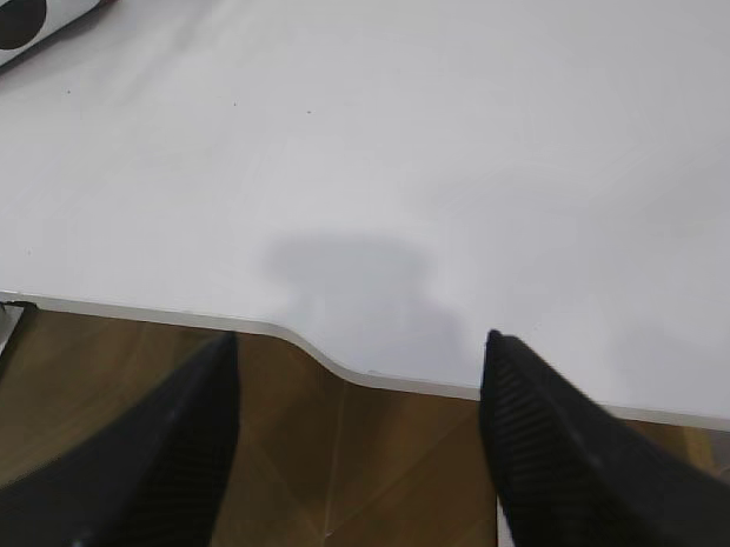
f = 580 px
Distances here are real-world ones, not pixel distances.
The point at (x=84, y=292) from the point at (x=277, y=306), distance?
Around 11.4 cm.
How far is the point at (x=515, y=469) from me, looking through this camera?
Close to 10.3 cm.
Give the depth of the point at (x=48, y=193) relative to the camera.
38.1 cm, roughly.
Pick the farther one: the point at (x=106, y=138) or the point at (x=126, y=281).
The point at (x=106, y=138) lies farther out.
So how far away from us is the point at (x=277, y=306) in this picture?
Roughly 34.6 cm.
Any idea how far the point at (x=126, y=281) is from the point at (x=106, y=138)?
That's roughly 12.3 cm.
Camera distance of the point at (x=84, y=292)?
34.4 cm or so.
